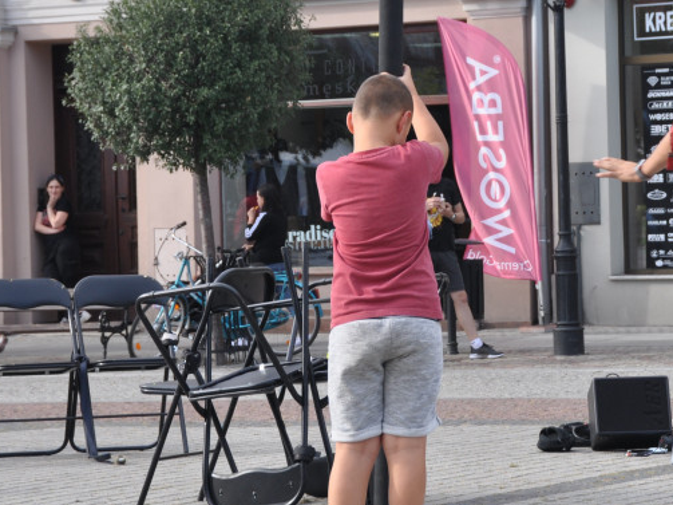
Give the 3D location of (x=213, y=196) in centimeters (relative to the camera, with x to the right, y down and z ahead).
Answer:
(-139, -64, 2039)

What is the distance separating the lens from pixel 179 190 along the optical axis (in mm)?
20189

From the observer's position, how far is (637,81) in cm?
1832

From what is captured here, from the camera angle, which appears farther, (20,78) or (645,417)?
(20,78)

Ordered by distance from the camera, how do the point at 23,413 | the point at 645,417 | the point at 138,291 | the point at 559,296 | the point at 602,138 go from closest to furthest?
the point at 645,417 → the point at 138,291 → the point at 23,413 → the point at 559,296 → the point at 602,138

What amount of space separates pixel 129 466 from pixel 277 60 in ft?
24.4

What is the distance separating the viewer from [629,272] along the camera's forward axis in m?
18.5

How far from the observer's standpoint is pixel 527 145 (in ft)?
59.0

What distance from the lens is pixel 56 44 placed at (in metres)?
21.3

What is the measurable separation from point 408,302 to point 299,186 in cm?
1440

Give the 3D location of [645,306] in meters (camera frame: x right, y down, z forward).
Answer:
(3.14, 0.55, 18.15)

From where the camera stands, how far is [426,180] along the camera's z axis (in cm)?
573

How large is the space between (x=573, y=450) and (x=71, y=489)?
251 cm

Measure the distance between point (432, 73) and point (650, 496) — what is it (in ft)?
40.2

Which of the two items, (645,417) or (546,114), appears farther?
(546,114)

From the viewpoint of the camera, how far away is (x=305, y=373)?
23.7 ft

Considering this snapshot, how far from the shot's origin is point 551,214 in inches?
738

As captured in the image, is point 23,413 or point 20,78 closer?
point 23,413

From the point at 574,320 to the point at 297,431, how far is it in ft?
16.6

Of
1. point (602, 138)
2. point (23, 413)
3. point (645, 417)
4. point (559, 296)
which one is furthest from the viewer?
point (602, 138)

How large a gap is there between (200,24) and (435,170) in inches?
407

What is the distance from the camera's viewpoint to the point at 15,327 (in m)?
16.2

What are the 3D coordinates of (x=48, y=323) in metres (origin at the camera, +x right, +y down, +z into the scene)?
(-2.83, 0.70, 17.92)
